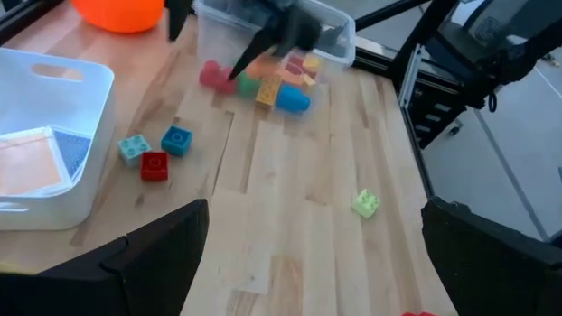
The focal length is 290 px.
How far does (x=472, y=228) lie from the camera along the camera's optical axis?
0.08 metres

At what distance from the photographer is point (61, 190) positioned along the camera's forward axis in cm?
30.0

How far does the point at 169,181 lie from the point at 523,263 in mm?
383

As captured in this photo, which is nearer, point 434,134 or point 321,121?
point 321,121

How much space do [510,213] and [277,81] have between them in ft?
7.36

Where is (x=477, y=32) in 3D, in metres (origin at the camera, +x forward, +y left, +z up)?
(2.175, -1.492, 0.957)

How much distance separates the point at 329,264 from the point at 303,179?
134mm

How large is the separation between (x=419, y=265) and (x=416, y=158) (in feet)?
0.77

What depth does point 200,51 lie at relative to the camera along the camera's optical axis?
477 mm

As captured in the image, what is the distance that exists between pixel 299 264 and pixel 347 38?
0.37 metres

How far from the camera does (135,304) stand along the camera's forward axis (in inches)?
2.57

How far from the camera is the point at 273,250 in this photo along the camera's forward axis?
371mm

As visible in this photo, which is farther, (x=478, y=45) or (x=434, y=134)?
(x=478, y=45)

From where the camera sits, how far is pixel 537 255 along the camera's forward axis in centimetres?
6.2

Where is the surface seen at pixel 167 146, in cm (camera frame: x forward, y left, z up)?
(40.4, 15.6, 1.6)

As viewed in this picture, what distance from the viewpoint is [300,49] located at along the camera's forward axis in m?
0.30

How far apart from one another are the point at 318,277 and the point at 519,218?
2.31 m

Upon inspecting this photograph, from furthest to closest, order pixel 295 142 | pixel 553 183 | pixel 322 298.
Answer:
1. pixel 553 183
2. pixel 295 142
3. pixel 322 298

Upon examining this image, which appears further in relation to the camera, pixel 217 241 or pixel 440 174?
pixel 440 174

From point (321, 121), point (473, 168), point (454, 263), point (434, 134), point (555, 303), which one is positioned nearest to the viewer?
point (555, 303)

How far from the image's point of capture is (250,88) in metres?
0.52

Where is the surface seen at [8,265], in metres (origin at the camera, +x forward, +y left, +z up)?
(0.284, 0.262, -0.104)

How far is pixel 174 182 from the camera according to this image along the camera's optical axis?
39.0 cm
